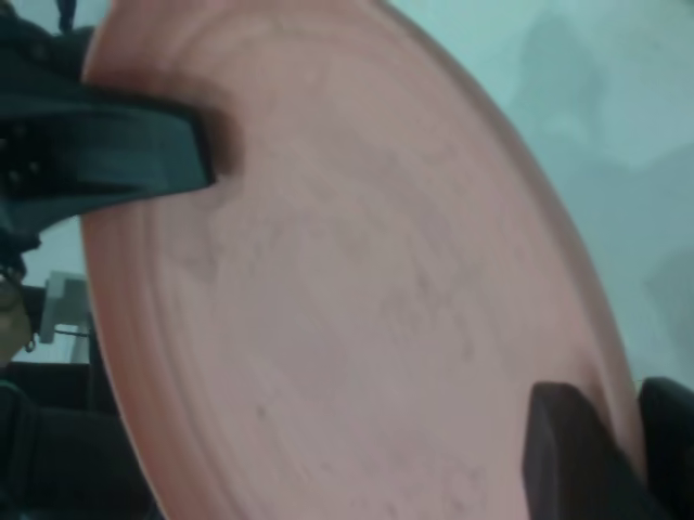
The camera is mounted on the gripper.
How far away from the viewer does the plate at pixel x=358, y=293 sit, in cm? 16.9 cm, roughly.
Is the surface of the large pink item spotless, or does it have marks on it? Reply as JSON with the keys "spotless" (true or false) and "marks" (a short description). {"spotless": false, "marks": "faint darker spots and smudges"}
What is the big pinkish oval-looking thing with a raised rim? A pink plate
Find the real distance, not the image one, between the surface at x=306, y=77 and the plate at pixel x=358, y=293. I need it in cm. 5.5 cm or so.
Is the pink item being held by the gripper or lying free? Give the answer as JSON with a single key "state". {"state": "held by the gripper"}
